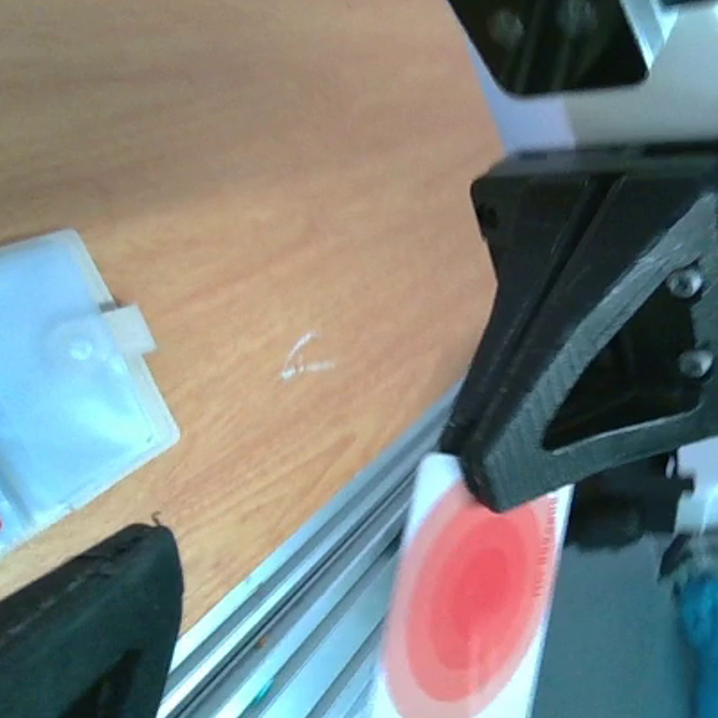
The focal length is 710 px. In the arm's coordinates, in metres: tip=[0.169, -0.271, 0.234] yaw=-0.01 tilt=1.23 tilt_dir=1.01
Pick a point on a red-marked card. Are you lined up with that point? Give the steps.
Red-marked card: pixel (463, 641)
Going straight down, the gripper lands: left of the image
Error right in the image ≈ 0.043 m
Error up in the image ≈ -0.008 m
Image right, in the arm's axes = (cos(yaw), sin(yaw)) = (cos(-0.01), sin(-0.01)) = (1.000, -0.010)
Image up, in the arm's axes = (-sin(yaw), cos(yaw)) = (0.010, 1.000)
Move = error right × image right + error up × image up = 0.043 × (1.000, -0.010) + (-0.008) × (0.010, 1.000) = (0.043, -0.008) m
Target = tip + move = (0.169, -0.271) + (0.043, -0.008) = (0.212, -0.279) m
Distance to move = √(0.043² + (-0.008)²) = 0.044 m
Lined up (within 0.02 m)? 0.044 ≥ 0.02, so no
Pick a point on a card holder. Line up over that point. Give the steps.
Card holder: pixel (18, 398)
Going straight down, the gripper lands: left of the image
Error right in the image ≈ 0.030 m
Error up in the image ≈ 0.076 m
Image right, in the arm's axes = (cos(yaw), sin(yaw)) = (cos(-0.01), sin(-0.01)) = (1.000, -0.010)
Image up, in the arm's axes = (-sin(yaw), cos(yaw)) = (0.010, 1.000)
Move = error right × image right + error up × image up = 0.030 × (1.000, -0.010) + 0.076 × (0.010, 1.000) = (0.031, 0.076) m
Target = tip + move = (0.169, -0.271) + (0.031, 0.076) = (0.200, -0.195) m
Distance to move = √(0.031² + 0.076²) = 0.082 m
Lined up to begin with (within 0.02 m)? 0.082 ≥ 0.02, so no
